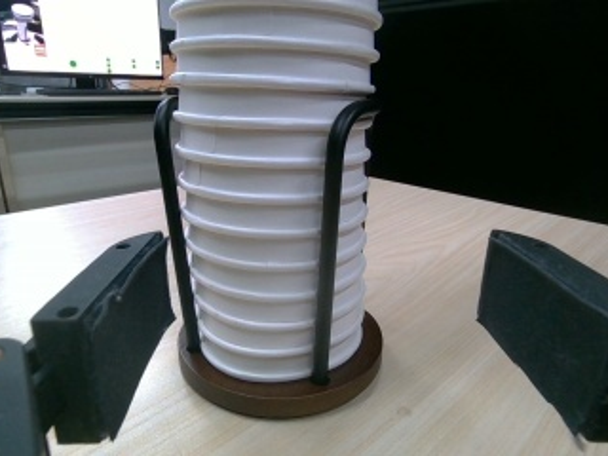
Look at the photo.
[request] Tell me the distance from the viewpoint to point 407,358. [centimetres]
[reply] 22.0 centimetres
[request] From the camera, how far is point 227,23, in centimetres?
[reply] 14.2 centimetres
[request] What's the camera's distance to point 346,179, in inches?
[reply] 6.6 inches
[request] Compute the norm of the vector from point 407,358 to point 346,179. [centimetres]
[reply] 10.9 centimetres
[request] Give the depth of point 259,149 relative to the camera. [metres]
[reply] 0.151 metres
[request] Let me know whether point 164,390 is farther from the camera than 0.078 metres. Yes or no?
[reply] yes
